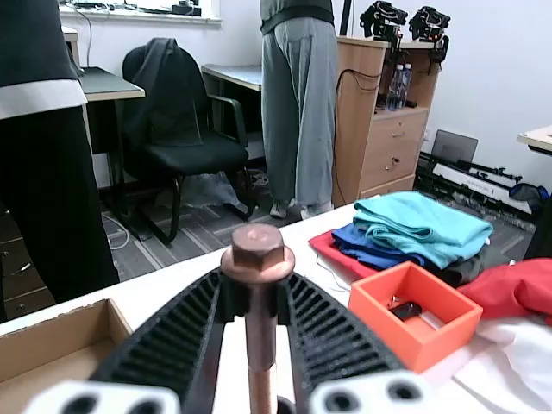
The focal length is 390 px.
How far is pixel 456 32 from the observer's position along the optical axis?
2.532 metres

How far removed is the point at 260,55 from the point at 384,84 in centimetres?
98.4

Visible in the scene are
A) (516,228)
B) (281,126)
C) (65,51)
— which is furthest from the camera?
(516,228)

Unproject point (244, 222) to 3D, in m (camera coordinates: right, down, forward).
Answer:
(-0.182, 0.089, 2.174)

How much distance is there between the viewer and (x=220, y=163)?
1.905 m

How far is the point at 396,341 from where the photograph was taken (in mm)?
408

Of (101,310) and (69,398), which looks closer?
(69,398)

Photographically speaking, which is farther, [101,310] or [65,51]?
[65,51]

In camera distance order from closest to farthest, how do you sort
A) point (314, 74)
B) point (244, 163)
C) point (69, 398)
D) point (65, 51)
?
point (69, 398)
point (65, 51)
point (314, 74)
point (244, 163)

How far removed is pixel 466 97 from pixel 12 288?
268.9 centimetres

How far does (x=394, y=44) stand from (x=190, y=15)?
1181 mm

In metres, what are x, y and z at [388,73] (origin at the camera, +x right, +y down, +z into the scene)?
(0.585, -0.695, 2.047)

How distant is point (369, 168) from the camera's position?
2.109m

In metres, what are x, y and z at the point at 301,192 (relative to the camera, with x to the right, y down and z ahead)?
(0.103, -0.057, 1.637)

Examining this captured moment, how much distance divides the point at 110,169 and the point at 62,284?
3.924ft

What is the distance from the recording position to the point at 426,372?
0.411 m

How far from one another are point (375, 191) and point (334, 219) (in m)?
1.606

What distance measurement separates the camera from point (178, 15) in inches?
86.64

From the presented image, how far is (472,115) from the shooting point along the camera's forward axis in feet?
8.555

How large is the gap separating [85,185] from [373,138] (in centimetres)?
148.3

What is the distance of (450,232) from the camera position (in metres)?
0.570

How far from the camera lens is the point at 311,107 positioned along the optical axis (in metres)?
1.435

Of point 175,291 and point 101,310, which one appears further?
point 175,291
